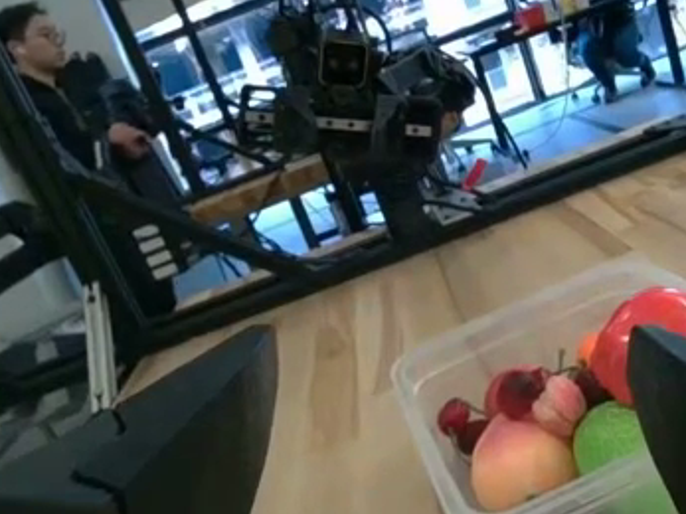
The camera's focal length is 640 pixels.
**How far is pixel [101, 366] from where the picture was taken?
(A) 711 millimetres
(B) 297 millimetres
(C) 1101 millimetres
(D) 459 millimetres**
A

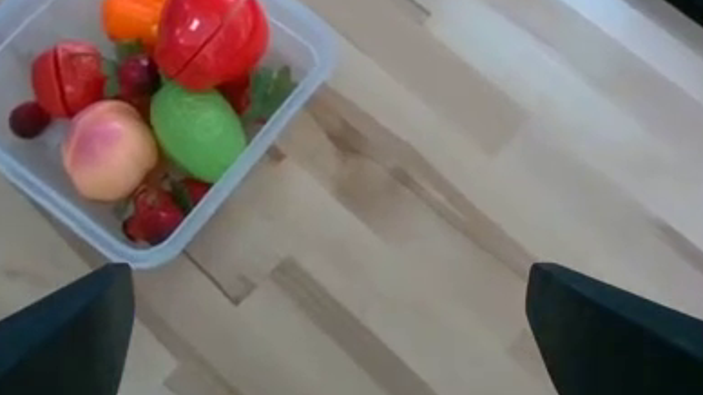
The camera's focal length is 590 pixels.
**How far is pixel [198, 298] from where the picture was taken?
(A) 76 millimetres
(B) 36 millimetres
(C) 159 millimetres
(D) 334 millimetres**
D

